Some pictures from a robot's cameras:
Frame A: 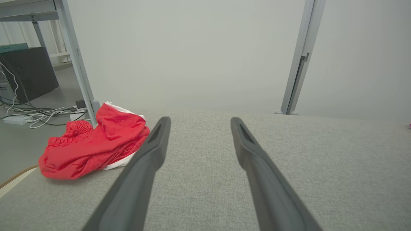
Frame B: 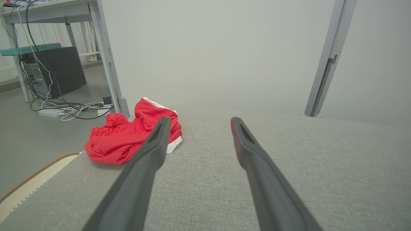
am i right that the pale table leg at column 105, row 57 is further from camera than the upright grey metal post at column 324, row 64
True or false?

true

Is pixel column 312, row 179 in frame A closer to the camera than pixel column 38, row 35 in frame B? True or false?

true

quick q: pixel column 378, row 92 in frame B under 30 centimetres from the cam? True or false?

false

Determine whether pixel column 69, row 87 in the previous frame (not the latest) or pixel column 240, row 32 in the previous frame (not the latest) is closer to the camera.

pixel column 240, row 32 in the previous frame (not the latest)

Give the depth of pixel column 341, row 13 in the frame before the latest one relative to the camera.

54 centimetres

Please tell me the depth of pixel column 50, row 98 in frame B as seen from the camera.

145 centimetres

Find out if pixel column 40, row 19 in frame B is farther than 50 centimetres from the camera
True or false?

true

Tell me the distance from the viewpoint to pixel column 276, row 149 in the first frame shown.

30 centimetres

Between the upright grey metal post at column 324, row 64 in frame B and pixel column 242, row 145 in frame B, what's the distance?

73 centimetres

